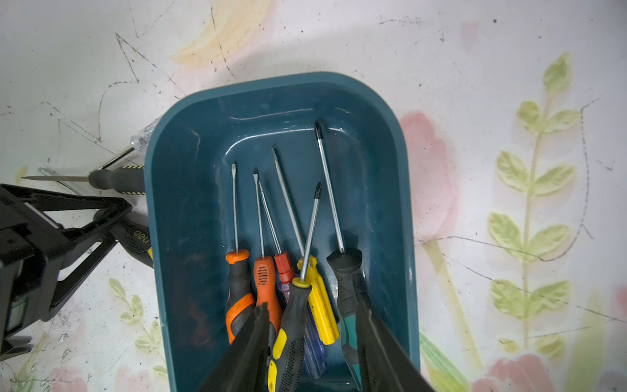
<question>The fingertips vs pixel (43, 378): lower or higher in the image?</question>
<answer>higher</answer>
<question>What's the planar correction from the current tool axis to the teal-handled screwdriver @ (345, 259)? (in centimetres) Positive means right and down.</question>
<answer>(2.5, 3.1)</answer>
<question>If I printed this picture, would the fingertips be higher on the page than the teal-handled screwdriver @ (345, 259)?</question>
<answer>no</answer>
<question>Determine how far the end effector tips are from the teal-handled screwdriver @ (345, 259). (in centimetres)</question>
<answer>7.9</answer>
